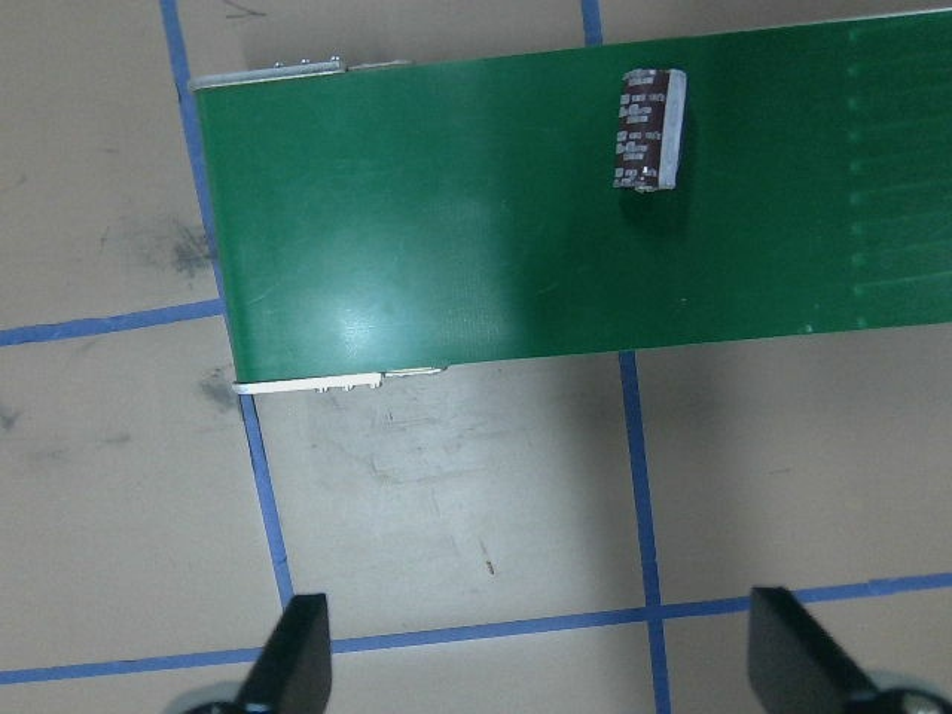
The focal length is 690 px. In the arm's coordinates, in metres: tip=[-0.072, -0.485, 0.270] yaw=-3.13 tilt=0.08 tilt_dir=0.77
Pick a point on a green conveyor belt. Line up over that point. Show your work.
Green conveyor belt: pixel (418, 216)
Where the gripper would land: (525, 380)
Offset right in the picture ≈ -0.055 m
Offset up in the picture ≈ 0.099 m
Picture right, in the arm's axes = (cos(yaw), sin(yaw)) = (cos(-3.13), sin(-3.13)) = (-1.000, -0.012)
Picture up, in the arm's axes = (-sin(yaw), cos(yaw)) = (0.012, -1.000)
Move = offset right · picture right + offset up · picture up = -0.055 · (-1.000, -0.012) + 0.099 · (0.012, -1.000) = (0.056, -0.098) m
New position = tip + move = (-0.072, -0.485) + (0.056, -0.098) = (-0.016, -0.583) m
Length of the move = √(0.056² + (-0.098)²) = 0.113 m
Lined up before moving (within 0.02 m)? 0.113 ≥ 0.02, so no
